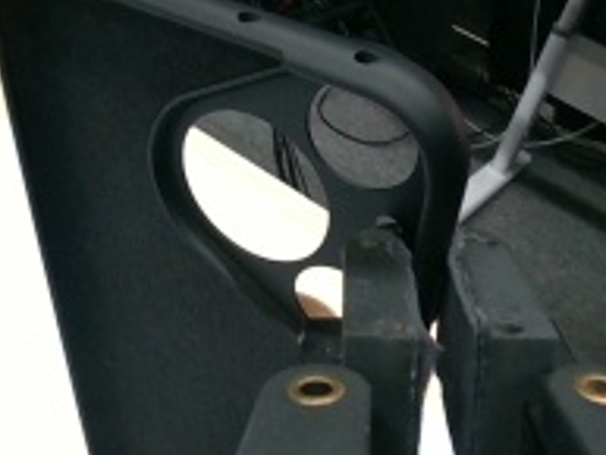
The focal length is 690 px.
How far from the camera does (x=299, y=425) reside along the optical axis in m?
0.065

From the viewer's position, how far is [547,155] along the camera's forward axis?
182.8cm

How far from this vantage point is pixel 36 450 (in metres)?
0.223

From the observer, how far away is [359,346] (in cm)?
7.7

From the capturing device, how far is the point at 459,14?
5.903 ft

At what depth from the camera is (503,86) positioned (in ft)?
6.130

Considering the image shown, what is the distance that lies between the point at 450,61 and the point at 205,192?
1662mm

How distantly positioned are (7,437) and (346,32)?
187.7 centimetres

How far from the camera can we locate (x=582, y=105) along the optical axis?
4.859 feet

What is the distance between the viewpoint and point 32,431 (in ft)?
0.748

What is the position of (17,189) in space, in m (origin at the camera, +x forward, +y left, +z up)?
(0.316, 0.126, 0.017)

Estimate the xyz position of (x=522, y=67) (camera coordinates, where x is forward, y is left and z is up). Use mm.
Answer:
(1787, -589, 428)

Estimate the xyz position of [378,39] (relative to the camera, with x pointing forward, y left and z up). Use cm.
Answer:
(197.2, -22.1, 54.3)

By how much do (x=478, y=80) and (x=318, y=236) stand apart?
5.437 ft

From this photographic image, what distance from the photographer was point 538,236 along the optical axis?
1.535 metres
